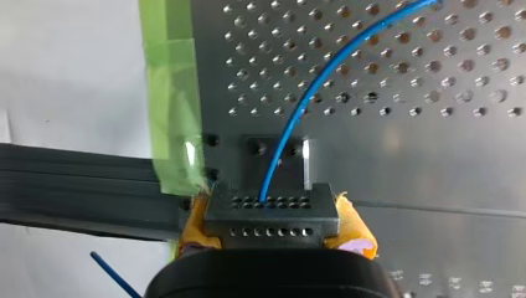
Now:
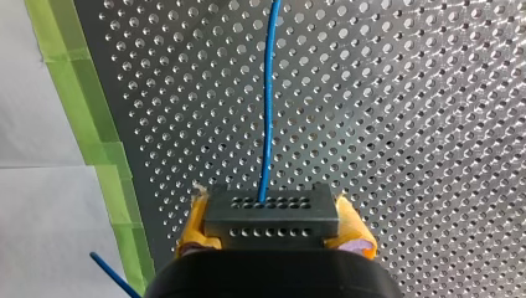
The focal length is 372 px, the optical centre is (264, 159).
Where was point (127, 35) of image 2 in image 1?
out of view
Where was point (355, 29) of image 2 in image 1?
out of view
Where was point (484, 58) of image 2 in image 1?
out of view
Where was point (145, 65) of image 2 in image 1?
out of view
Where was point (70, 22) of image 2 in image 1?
out of view
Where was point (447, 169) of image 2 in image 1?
out of view
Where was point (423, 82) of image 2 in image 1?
out of view
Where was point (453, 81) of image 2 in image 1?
out of view
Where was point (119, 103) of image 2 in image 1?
out of view
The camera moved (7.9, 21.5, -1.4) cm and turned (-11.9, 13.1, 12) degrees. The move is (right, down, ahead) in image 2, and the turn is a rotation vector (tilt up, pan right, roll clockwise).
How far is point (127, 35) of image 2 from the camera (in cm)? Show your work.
Same point in image 1: out of view, so can't triangulate
Estimated depth ~ 37.4 cm
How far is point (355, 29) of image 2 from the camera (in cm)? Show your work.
Same point in image 1: out of view, so can't triangulate
Estimated depth ~ 35.5 cm
